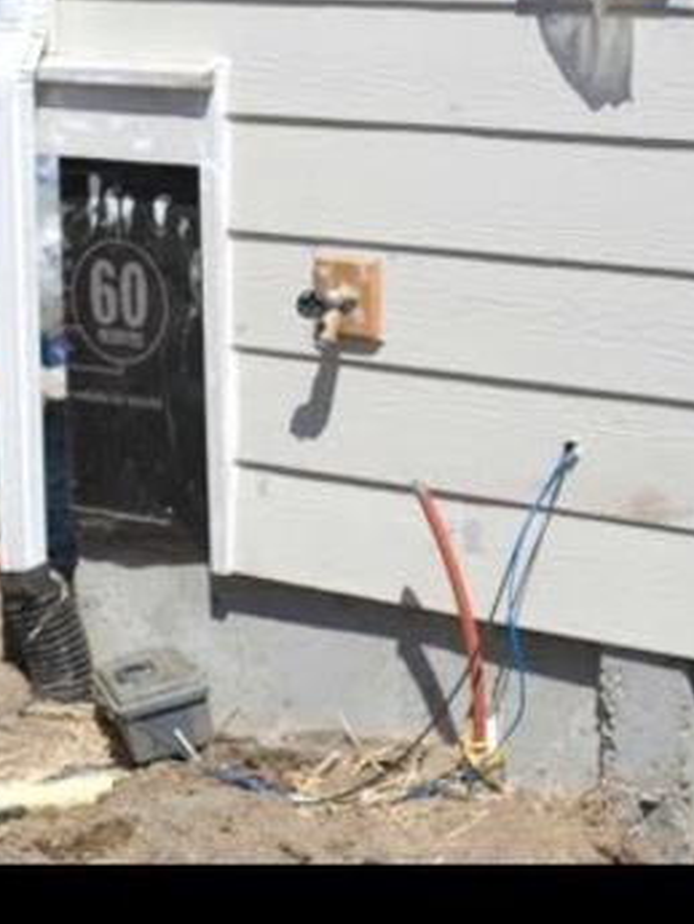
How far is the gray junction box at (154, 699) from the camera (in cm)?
540.2
